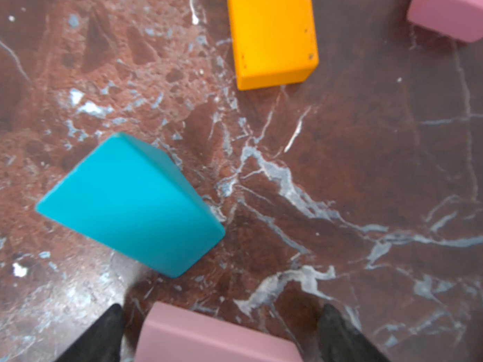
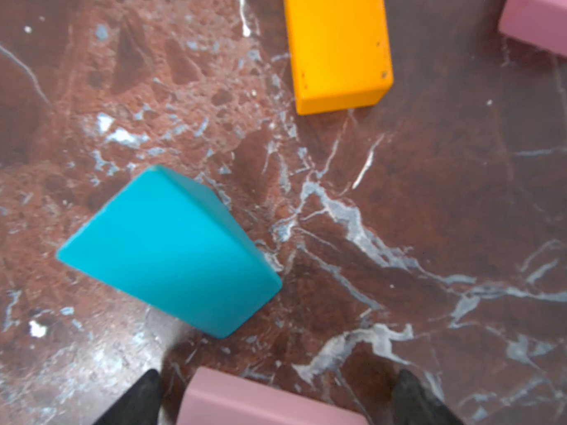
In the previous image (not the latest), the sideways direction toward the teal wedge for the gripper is left.
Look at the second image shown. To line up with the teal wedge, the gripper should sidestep left.
